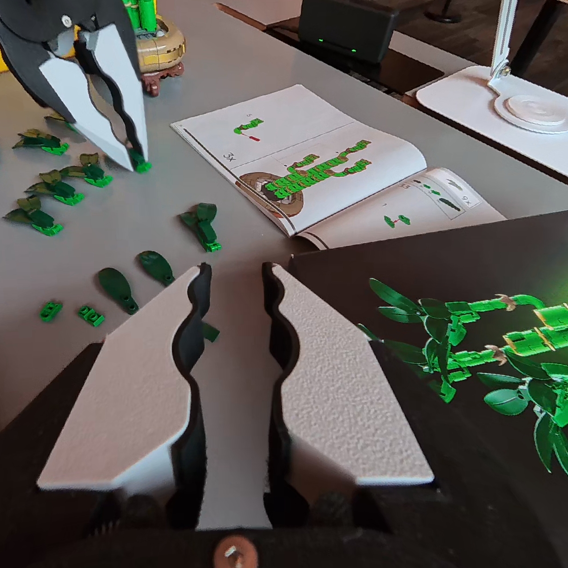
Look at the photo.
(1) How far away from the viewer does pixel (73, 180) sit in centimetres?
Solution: 31.4 cm
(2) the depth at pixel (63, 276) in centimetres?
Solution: 25.0 cm
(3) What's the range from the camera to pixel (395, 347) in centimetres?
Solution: 17.9 cm
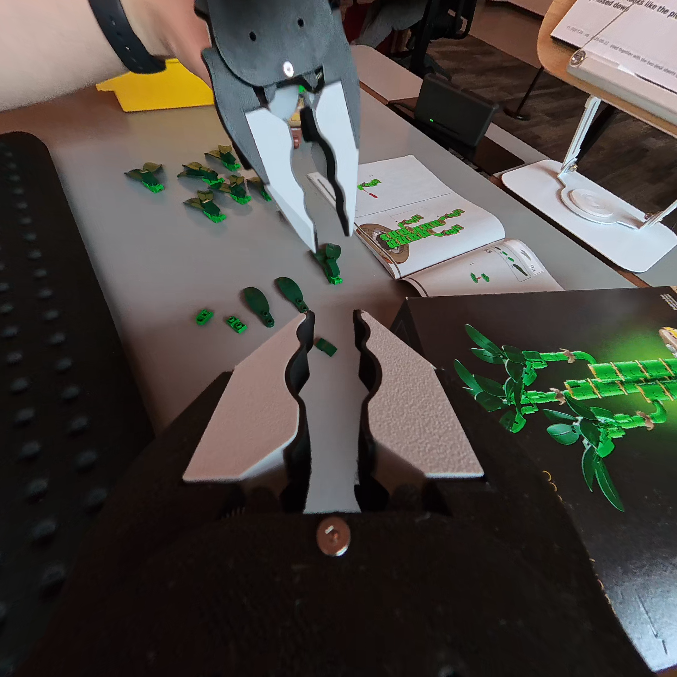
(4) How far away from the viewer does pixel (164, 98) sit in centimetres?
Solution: 38.7 cm
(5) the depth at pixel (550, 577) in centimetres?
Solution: 4.8 cm
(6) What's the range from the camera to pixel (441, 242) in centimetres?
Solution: 31.6 cm
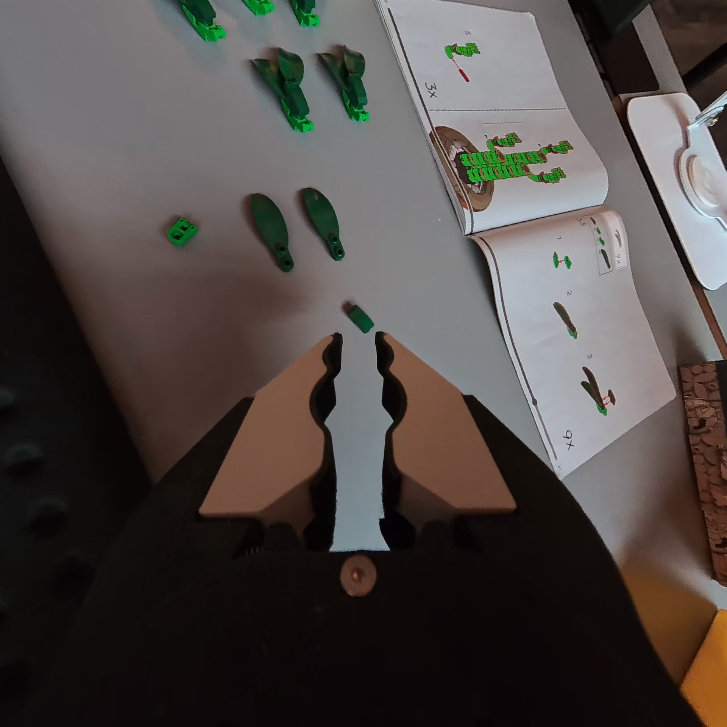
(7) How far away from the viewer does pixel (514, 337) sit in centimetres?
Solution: 22.6 cm
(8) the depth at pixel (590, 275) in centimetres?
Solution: 26.2 cm
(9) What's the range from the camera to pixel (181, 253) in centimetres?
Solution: 15.6 cm
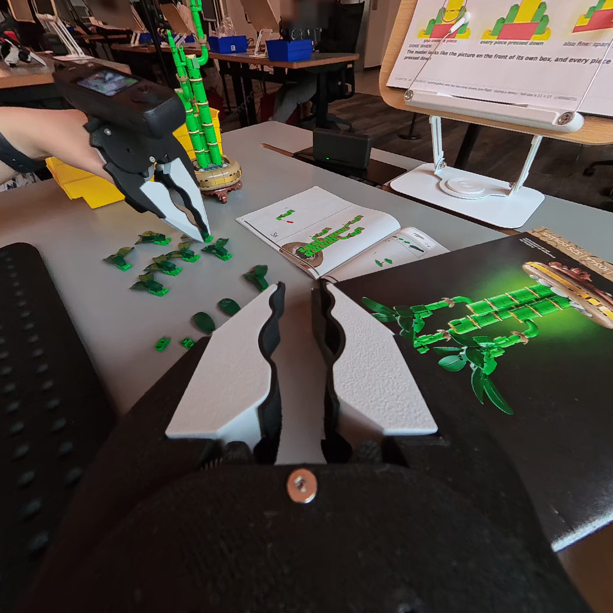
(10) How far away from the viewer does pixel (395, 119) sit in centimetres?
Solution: 335.9 cm
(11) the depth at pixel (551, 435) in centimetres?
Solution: 13.9 cm
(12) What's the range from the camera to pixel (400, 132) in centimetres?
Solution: 302.3 cm
